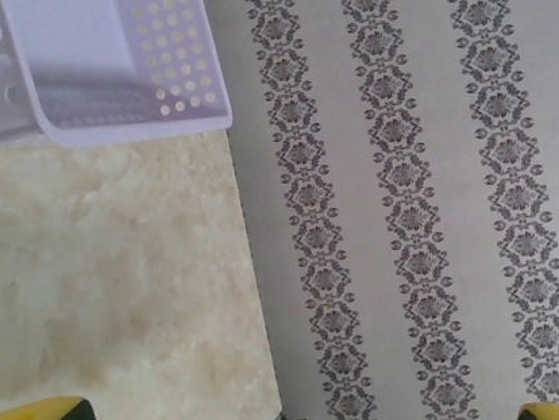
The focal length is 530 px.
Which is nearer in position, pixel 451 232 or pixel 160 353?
pixel 160 353

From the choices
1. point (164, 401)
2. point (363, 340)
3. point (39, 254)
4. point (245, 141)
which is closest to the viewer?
point (39, 254)

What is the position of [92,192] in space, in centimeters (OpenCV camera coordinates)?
(-14.2, -1.3, 41.0)

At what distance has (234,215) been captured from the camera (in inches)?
25.93

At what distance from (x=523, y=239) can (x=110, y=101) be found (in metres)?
0.508

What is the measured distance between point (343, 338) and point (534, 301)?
252 mm

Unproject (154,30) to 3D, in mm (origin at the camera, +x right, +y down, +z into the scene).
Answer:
(-112, -161, 488)

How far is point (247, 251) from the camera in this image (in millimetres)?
678

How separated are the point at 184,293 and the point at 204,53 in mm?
221

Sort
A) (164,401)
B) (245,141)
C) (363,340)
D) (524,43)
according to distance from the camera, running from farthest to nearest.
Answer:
(245,141), (363,340), (524,43), (164,401)

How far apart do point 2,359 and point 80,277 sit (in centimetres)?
8.6

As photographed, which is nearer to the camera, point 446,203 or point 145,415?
point 145,415

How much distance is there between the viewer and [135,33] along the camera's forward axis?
1.612 ft

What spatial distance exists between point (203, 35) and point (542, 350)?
54.6 cm

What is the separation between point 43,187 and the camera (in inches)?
14.25

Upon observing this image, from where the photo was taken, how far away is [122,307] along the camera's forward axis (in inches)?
16.21

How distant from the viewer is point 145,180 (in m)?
0.483

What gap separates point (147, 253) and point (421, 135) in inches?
15.78

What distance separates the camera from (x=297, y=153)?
2.443 feet

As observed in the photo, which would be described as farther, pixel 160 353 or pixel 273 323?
pixel 273 323

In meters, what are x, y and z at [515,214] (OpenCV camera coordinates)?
(0.297, 0.005, 0.657)

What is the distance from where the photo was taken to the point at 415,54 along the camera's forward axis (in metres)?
0.694

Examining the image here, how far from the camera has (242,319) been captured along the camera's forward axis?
2.022 ft
